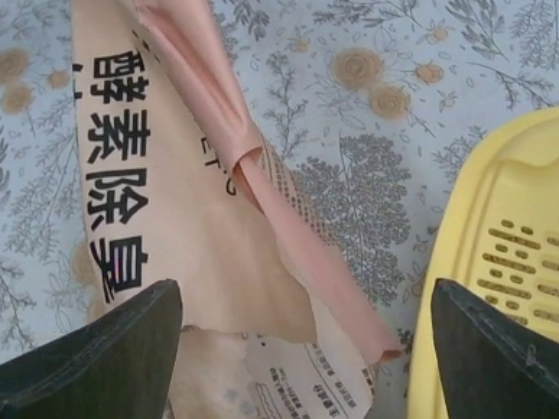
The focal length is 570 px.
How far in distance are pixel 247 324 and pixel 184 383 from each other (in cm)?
2.8

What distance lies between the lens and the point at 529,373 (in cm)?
8.3

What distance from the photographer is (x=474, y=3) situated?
0.444 metres

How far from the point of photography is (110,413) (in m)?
0.100

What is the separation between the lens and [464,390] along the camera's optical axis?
0.381ft

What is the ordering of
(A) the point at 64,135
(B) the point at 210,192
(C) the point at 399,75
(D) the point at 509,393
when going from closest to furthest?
(D) the point at 509,393 → (B) the point at 210,192 → (C) the point at 399,75 → (A) the point at 64,135

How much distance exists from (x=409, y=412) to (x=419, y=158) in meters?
0.198

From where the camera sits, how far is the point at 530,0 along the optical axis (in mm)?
436

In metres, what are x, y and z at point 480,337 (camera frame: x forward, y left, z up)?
(0.105, -0.038, -0.024)

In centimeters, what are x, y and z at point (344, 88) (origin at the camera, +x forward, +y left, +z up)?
(43.2, -5.0, 9.2)

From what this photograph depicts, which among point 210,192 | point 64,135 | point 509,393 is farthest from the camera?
point 64,135

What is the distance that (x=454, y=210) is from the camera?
0.287 meters

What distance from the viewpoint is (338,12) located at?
465 mm

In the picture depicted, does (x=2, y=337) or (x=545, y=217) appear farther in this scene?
(x=2, y=337)

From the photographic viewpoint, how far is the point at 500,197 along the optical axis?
27.3cm

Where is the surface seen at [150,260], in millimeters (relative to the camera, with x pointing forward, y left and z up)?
(189, 42, -17)

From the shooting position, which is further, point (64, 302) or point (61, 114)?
point (61, 114)

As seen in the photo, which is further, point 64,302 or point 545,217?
point 64,302

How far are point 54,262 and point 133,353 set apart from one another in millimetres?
330

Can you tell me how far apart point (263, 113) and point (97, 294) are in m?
0.178

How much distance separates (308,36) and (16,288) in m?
0.291

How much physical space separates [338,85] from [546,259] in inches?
8.81

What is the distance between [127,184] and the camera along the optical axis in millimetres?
197
